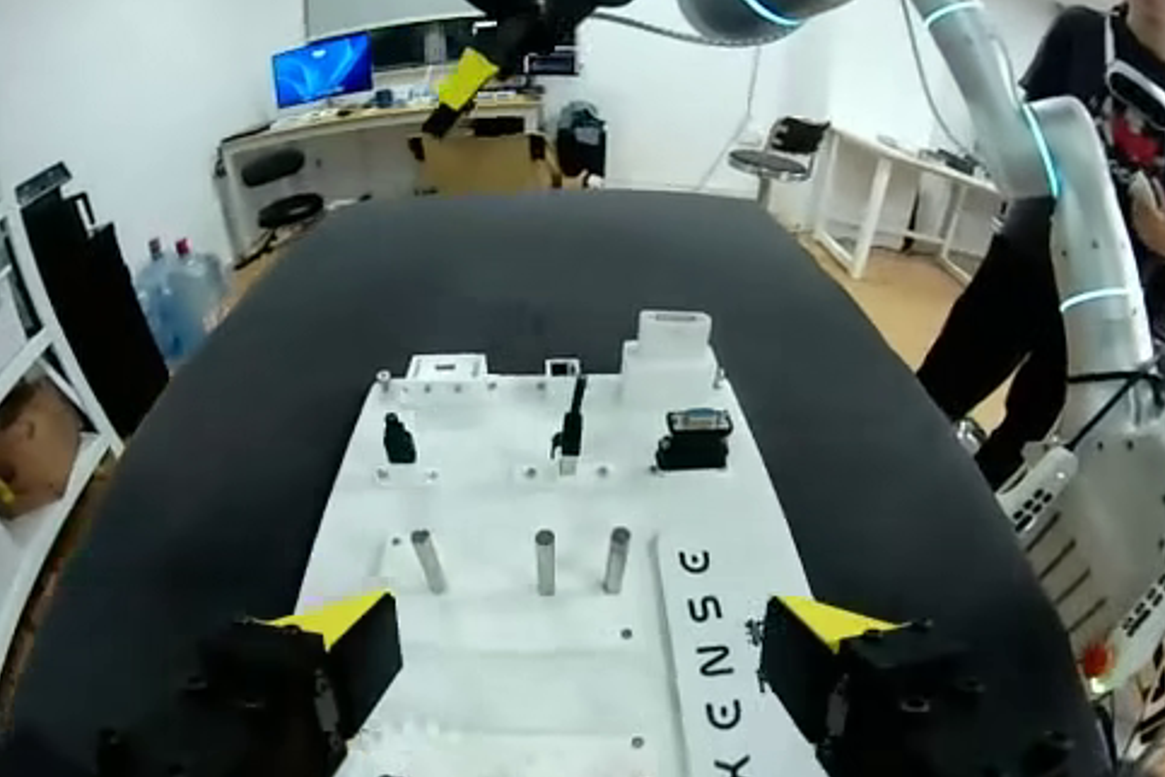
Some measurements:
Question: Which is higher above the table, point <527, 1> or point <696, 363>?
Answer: Point <527, 1>.

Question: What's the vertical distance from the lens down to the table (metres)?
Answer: 0.214 m.

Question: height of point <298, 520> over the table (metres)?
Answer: 0.000 m.

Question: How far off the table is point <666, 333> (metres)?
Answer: 0.056 m.

